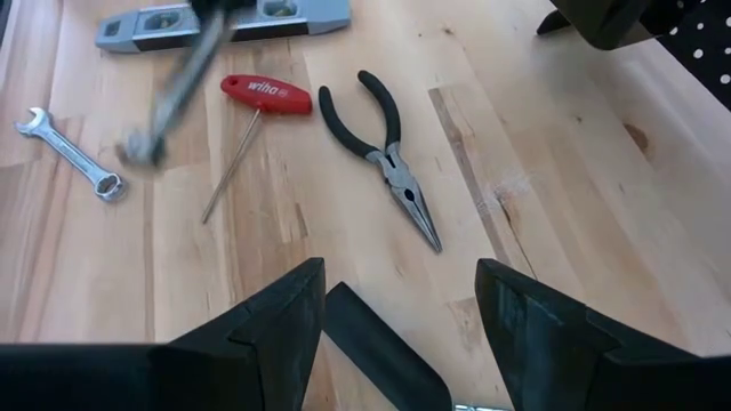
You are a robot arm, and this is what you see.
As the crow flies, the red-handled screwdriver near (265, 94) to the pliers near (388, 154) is 110 millimeters.
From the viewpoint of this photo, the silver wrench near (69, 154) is 283 millimeters away.
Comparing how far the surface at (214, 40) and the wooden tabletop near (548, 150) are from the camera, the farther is the wooden tabletop near (548, 150).
